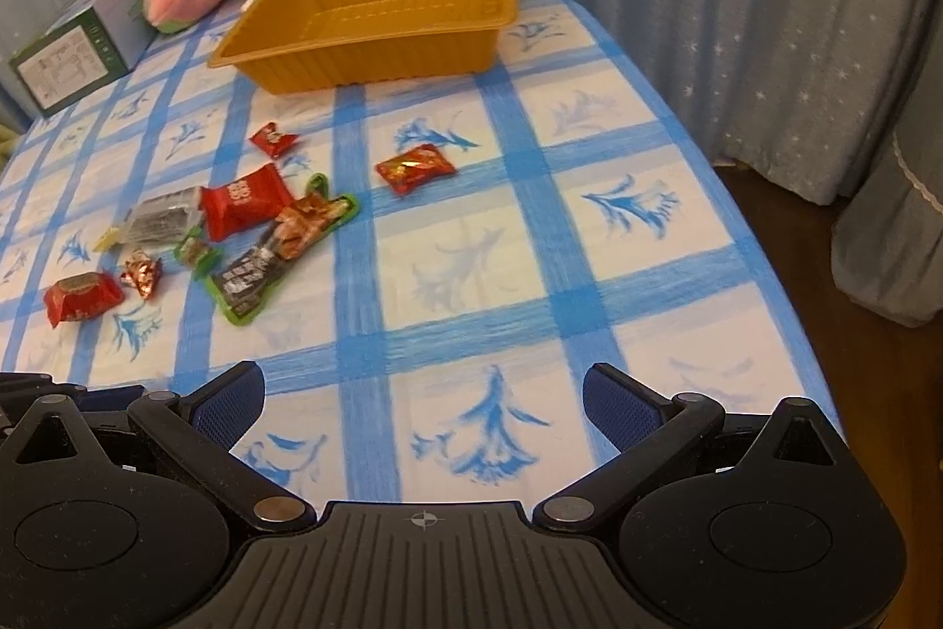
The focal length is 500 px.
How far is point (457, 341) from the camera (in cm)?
26.0
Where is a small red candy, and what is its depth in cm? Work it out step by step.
Position in the image: (419, 165)
Edges: (385, 181), (444, 156)
Span in pixels = √((444 - 385)² + (181 - 156)²) = 64 px
Actual span ≈ 4.3 cm
Depth = focal length × actual span / span in pixels = 500 × 4.3 / 64 = 33.6 cm
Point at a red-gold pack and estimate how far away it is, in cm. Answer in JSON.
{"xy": [235, 207], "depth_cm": 33.3}
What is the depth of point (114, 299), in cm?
33.5
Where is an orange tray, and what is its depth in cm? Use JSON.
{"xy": [415, 7], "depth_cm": 48.8}
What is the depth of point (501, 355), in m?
0.249
